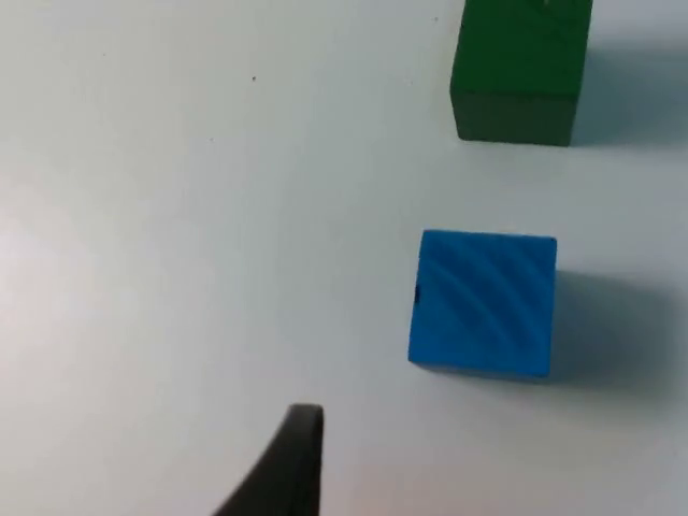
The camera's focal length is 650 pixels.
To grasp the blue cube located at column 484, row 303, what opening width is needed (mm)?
49 mm
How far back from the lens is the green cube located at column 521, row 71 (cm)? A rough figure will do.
25 cm
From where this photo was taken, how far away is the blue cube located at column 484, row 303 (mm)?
235 mm
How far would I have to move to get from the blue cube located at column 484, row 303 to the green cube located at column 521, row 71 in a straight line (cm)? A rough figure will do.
9 cm
